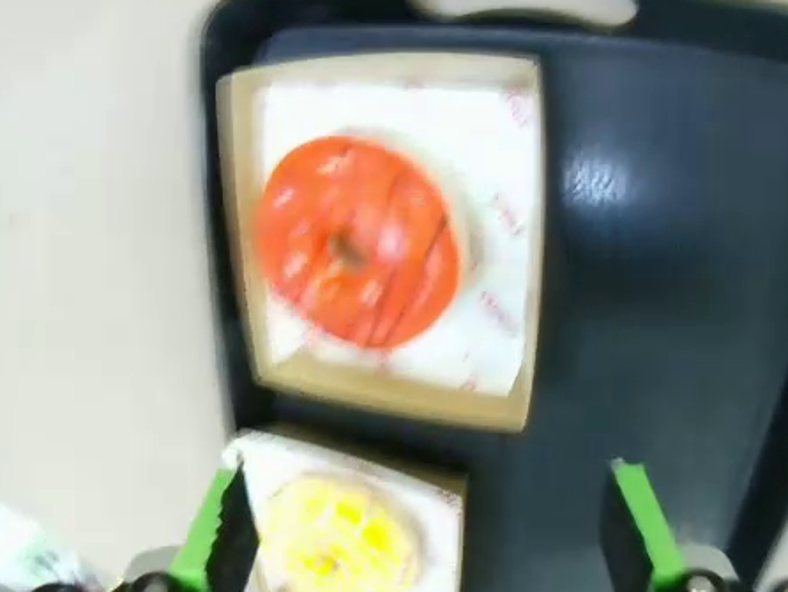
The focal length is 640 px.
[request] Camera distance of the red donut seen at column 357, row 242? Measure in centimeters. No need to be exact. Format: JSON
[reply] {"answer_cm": 26}
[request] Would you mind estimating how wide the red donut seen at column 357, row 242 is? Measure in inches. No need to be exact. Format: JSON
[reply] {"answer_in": 4}
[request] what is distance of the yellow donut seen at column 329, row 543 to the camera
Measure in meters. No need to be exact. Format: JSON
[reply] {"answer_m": 0.33}
